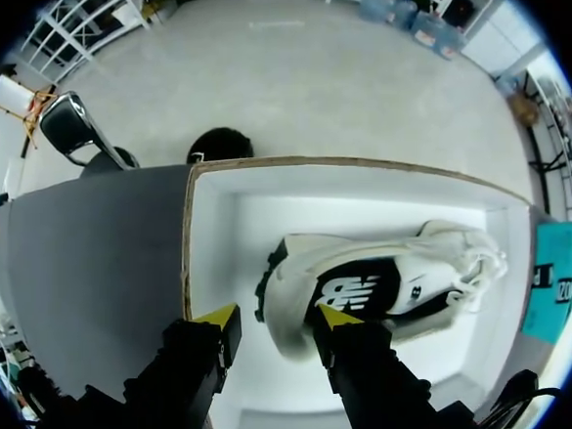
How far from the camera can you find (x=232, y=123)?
3.466ft

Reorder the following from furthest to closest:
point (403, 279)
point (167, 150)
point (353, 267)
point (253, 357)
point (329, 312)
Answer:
point (167, 150) → point (253, 357) → point (353, 267) → point (403, 279) → point (329, 312)

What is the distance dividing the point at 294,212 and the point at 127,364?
13.72 inches

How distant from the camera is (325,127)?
1.051m

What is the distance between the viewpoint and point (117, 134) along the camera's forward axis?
106.7 cm

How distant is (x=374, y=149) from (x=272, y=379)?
1.143 m

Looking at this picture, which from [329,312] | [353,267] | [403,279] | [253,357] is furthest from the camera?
[253,357]

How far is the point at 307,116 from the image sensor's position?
1058mm

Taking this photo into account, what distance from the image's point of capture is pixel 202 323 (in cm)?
7.9

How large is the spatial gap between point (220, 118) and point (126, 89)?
110.4cm

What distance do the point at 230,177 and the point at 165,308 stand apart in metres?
0.187

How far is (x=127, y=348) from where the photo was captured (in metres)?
0.188

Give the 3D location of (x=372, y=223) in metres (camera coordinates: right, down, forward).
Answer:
(0.092, 0.008, 0.207)

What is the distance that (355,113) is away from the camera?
106.4cm

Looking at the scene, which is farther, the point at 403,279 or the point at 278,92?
the point at 278,92

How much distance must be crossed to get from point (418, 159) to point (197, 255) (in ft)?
4.313

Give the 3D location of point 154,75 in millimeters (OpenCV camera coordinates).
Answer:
(-1032, -1140, 1118)

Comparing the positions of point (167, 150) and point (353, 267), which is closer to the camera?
point (353, 267)

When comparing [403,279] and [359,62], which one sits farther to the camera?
[359,62]

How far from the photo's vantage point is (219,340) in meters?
0.069

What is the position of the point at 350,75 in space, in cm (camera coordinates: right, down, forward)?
(43.3, -92.8, 110.0)

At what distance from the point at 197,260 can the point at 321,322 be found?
0.263 feet

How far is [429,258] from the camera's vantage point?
12.5 centimetres
